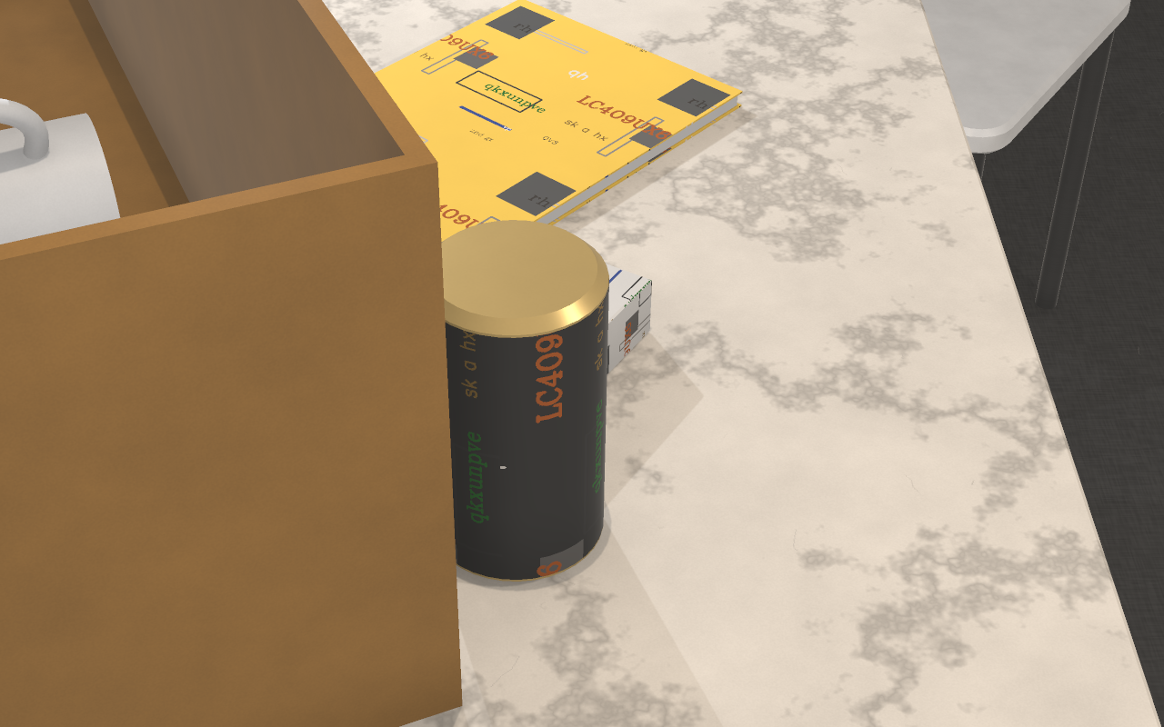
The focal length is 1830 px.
Q1. am i right that the can at (526, 396) is further from camera than the spot at (25, 296)
Yes or no?
A1. yes

Q2. Tell me how far into the scene the spot at (554, 596) sits, measured from the camera.
A2. 67.3 cm

Q3. is the spot at (1078, 441) more distant from the lens than the spot at (461, 434)
Yes or no?
A3. yes

Q4. Which is at a greater distance from the camera, the spot at (515, 322) or the spot at (35, 194)?
A4. the spot at (35, 194)

Q5. depth from camera for the spot at (68, 419)
A5. 49.4 cm

